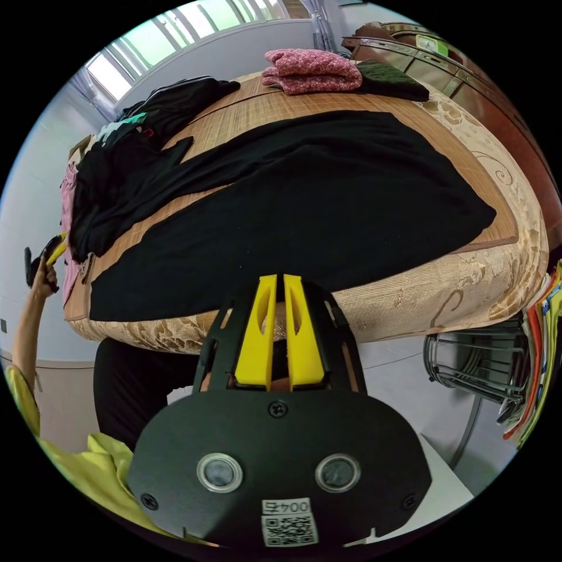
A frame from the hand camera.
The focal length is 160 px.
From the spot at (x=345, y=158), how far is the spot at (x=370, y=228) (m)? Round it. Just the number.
0.14
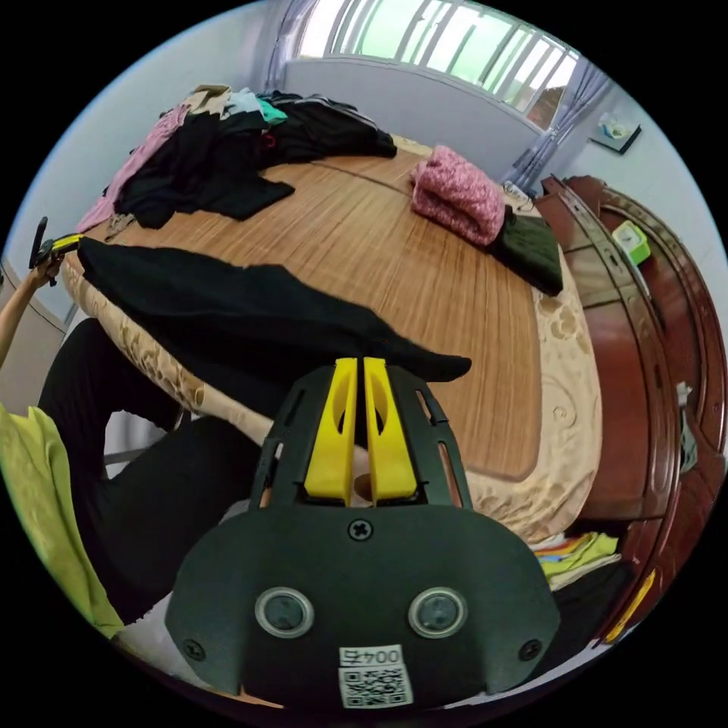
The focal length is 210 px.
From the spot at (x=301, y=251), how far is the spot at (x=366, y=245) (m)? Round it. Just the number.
0.16
